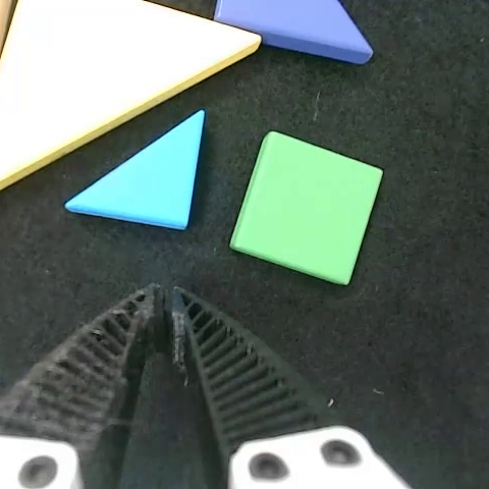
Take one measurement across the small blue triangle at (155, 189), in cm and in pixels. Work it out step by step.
Real span ≈ 2.4 cm
Edges: (133, 157), (182, 228)
Apparent span = √((182 - 133)² + (228 - 157)²) = 86 px
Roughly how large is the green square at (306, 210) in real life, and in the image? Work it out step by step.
Real span ≈ 3.5 cm
Edges: (288, 267), (326, 150)
Apparent span = √((326 - 288)² + (267 - 150)²) = 123 px
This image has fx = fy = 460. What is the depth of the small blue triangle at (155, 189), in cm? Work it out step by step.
Depth = focal length · real span / apparent span = 460 · 2.4 / 86 = 12.8 cm
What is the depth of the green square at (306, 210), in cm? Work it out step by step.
Depth = focal length · real span / apparent span = 460 · 3.5 / 123 = 13.1 cm
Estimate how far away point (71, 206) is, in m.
0.128
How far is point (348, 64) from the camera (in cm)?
14.3
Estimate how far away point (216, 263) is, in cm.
13.5
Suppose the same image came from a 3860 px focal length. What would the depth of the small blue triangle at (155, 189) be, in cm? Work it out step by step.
Depth = focal length · real span / apparent span = 3860 · 2.4 / 86 = 107.7 cm
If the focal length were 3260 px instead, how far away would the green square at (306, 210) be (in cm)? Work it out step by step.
Depth = focal length · real span / apparent span = 3260 · 3.5 / 123 = 92.8 cm
